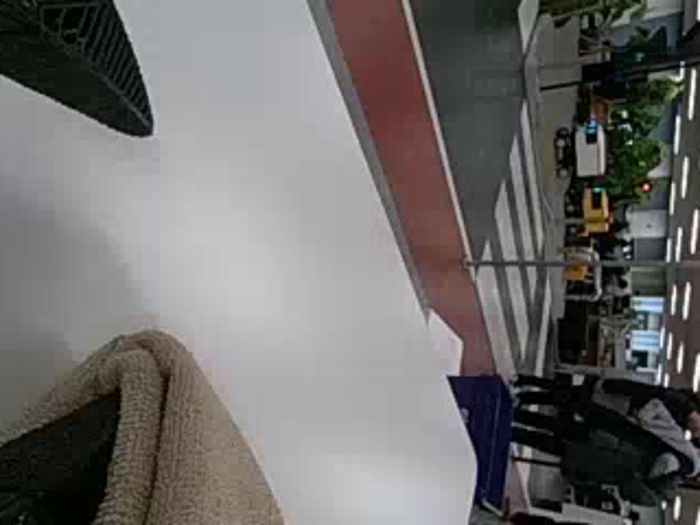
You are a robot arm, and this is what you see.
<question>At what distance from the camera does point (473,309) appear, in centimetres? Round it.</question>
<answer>I'd say 375 cm.</answer>
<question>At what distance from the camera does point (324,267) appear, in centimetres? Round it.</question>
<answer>I'd say 36 cm.</answer>
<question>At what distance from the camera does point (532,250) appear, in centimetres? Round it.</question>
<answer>I'd say 565 cm.</answer>
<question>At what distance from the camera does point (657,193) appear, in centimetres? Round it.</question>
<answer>I'd say 791 cm.</answer>
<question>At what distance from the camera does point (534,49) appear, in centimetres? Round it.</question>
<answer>I'd say 595 cm.</answer>
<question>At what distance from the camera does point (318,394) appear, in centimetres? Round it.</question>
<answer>I'd say 35 cm.</answer>
